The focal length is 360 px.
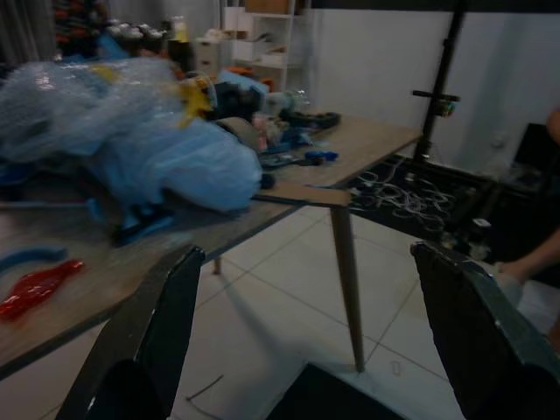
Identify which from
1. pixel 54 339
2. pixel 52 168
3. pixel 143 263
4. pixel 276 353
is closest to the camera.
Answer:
pixel 54 339

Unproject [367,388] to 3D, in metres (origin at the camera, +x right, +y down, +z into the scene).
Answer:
(0.225, 0.488, 0.946)

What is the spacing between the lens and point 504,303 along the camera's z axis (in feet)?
0.24

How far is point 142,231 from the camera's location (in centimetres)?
34.9

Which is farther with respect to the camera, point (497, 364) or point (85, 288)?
point (85, 288)

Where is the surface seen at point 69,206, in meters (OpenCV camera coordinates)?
(-0.236, 0.001, 0.393)

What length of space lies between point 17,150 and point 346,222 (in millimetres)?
593

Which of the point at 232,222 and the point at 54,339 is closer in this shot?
the point at 54,339

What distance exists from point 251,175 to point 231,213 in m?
0.05

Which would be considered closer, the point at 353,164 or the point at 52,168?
the point at 52,168

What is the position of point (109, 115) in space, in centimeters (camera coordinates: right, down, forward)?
(-16.4, -8.7, 33.8)

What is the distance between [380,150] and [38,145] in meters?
0.50

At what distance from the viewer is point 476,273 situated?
79mm

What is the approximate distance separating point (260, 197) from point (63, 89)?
0.23 metres

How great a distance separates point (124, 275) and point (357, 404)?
0.82m

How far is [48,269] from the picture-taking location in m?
0.29

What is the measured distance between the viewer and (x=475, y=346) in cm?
7.9

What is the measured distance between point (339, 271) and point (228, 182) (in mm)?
543

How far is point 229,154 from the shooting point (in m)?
0.38

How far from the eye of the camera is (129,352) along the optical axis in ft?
0.22

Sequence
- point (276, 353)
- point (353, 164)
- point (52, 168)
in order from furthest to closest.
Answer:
point (276, 353) > point (353, 164) > point (52, 168)

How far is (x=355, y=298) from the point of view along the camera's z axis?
0.88 m

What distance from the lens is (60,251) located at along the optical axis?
313 millimetres
